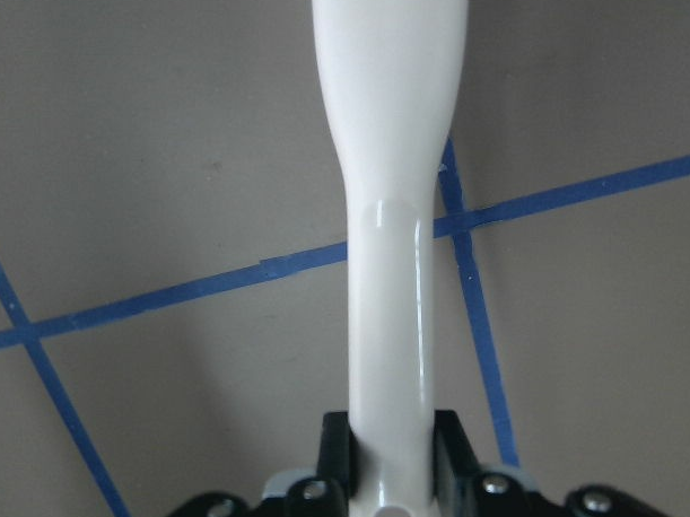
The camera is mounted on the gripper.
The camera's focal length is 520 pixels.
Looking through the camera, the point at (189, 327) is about 0.281 m away.
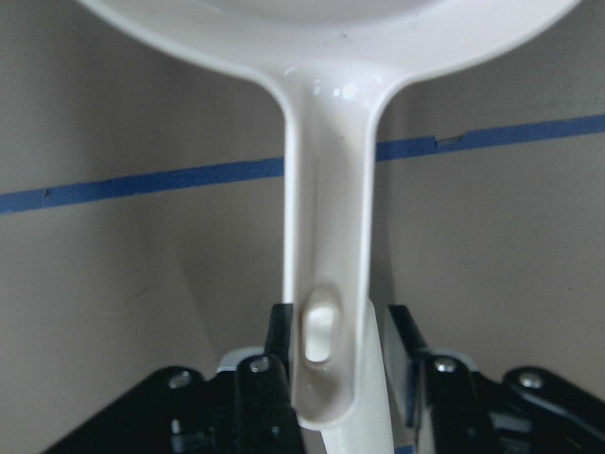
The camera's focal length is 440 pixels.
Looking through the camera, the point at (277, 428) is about 0.084 m away.
